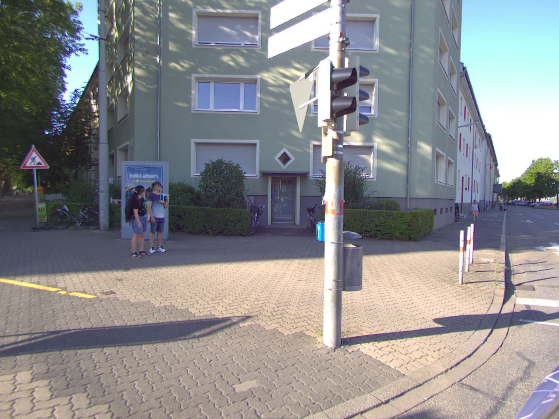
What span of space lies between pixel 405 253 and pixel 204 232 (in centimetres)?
704

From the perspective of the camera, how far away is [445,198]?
20.0 meters

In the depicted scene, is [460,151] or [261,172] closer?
[261,172]

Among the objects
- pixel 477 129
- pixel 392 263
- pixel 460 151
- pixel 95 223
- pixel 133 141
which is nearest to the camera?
pixel 392 263

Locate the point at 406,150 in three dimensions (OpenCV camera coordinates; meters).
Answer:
(5.99, -2.67, 16.32)

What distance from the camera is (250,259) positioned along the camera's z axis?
8076 mm

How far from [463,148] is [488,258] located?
75.4 ft

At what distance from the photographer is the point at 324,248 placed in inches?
407

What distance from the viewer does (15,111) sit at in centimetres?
2049

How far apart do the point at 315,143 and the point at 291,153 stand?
131 centimetres

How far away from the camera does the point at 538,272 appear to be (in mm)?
8145

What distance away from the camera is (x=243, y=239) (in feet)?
37.9

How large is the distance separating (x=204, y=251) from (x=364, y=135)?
10.4 metres

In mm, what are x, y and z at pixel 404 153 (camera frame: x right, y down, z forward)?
(5893, -2564, 16322)

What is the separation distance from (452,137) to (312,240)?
14.5 m

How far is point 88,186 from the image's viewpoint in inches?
540

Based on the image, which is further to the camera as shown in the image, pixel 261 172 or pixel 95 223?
pixel 261 172

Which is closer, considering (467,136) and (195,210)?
(195,210)

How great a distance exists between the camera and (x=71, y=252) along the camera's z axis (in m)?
8.28

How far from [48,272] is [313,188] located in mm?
11721

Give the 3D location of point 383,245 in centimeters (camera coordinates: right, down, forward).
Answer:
(334, 112, 1116)

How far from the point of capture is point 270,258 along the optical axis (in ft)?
27.1

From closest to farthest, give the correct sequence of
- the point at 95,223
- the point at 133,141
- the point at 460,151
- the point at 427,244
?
1. the point at 427,244
2. the point at 95,223
3. the point at 133,141
4. the point at 460,151
